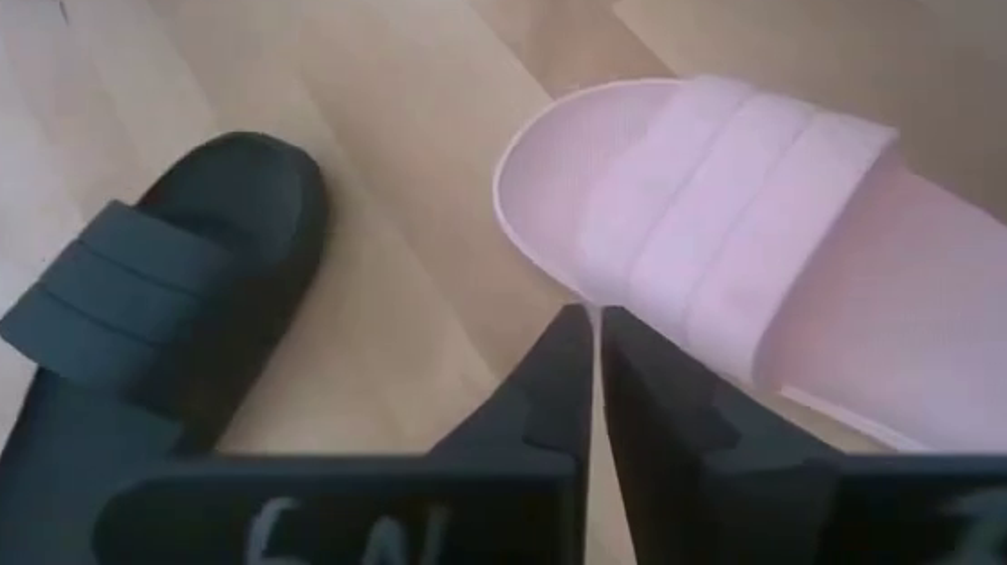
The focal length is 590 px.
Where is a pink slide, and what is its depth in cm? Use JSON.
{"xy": [717, 204], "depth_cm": 18.1}
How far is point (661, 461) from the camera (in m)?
0.070
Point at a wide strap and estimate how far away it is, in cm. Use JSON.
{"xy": [114, 304], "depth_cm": 22.9}
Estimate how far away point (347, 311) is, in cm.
27.1
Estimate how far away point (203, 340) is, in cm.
23.1
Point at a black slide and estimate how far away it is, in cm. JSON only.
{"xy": [150, 318], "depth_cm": 22.4}
